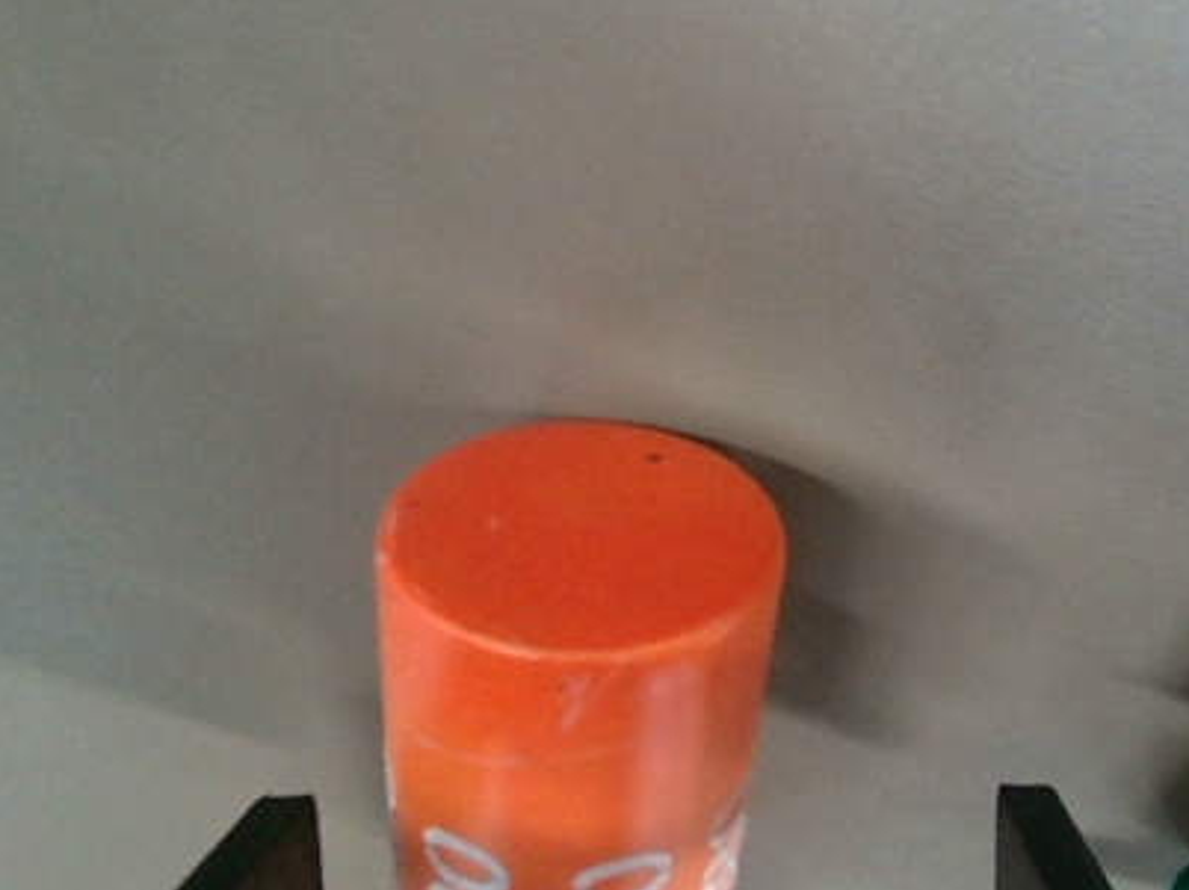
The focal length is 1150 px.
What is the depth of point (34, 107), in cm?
13.0
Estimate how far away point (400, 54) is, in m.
0.127
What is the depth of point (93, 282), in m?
0.140
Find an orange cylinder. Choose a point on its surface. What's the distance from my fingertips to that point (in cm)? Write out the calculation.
Where the fingertips would meet: at (664, 815), depth ≈ 16.4 cm
Orange cylinder: at (581, 575), depth ≈ 12.5 cm
Ahead = object depth - fingertip depth = 12.5 - 16.4 = -3.9 cm
Right of the fingertips ≈ -0.7 cm
Down from the fingertips ≈ -4.1 cm
Straight-line distance = sqrt(ahead^2 + right^2 + down^2) = sqrt((-3.9)^2 + (-0.7)^2 + (-4.1)^2) = 5.7 cm
